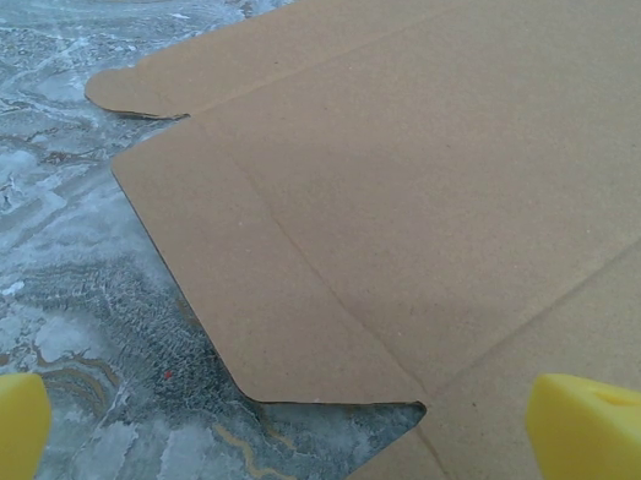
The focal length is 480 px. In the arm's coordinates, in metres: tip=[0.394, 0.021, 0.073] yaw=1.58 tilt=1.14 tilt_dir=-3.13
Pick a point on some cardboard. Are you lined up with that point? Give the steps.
Cardboard: at (401, 205)
Going straight down, the gripper lands at: (289, 469)
Error right in the picture ≈ 0.046 m
Error up in the picture ≈ 0.096 m
Picture right, in the arm's axes = (cos(yaw), sin(yaw)) = (cos(1.58), sin(1.58)) = (-0.009, 1.000)
Picture up, in the arm's axes = (-sin(yaw), cos(yaw)) = (-1.000, -0.009)
Move = error right × picture right + error up × picture up = 0.046 × (-0.009, 1.000) + 0.096 × (-1.000, -0.009) = (-0.096, 0.045) m
New position = tip + move = (0.394, 0.021) + (-0.096, 0.045) = (0.298, 0.066) m
Distance to move = √((-0.096)² + 0.045²) = 0.106 m
Lined up (within 0.02 m)? 0.106 ≥ 0.02, so no
